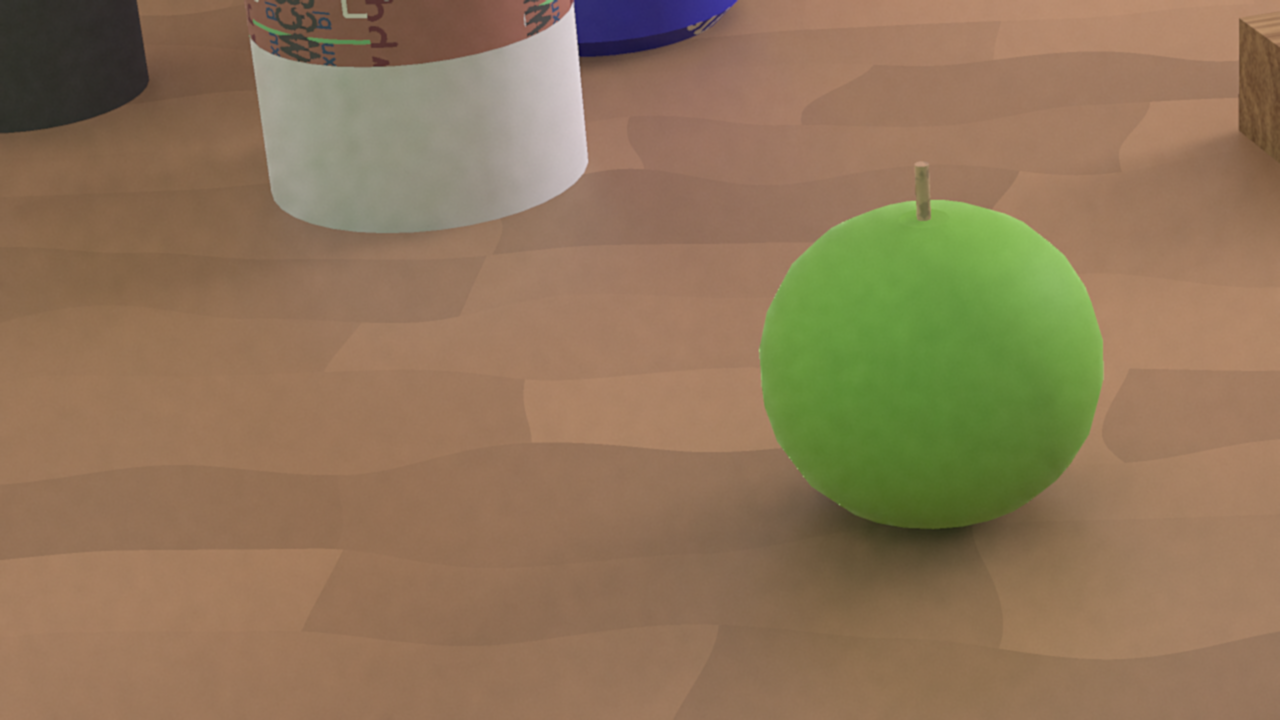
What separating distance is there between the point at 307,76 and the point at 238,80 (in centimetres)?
12.0

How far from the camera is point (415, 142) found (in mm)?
688

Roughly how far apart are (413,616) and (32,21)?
0.959 feet

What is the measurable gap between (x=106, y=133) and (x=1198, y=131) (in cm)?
27.2

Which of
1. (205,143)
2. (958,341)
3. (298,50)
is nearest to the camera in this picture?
(958,341)

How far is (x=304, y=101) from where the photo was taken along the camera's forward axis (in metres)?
0.692

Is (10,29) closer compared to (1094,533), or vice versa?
(1094,533)

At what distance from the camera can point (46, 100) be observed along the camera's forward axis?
2.555 feet

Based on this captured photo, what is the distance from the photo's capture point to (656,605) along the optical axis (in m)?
0.530

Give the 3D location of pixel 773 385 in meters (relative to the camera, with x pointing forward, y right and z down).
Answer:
(0.534, 0.023, 0.004)

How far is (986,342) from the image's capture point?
515 millimetres

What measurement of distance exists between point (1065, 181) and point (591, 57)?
0.156 meters

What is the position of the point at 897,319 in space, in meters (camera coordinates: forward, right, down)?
(0.517, 0.044, -0.007)

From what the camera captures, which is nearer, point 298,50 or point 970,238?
point 970,238

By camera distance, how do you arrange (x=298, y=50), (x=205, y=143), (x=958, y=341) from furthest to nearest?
1. (x=205, y=143)
2. (x=298, y=50)
3. (x=958, y=341)

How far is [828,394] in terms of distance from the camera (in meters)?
0.522

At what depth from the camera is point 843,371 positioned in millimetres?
519

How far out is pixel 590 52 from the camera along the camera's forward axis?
2.612 feet

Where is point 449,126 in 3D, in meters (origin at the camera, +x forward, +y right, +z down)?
(0.688, -0.043, -0.052)

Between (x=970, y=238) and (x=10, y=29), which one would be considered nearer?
(x=970, y=238)

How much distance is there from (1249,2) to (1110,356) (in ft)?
0.722

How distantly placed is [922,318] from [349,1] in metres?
0.208

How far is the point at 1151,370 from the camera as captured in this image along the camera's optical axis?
600 mm
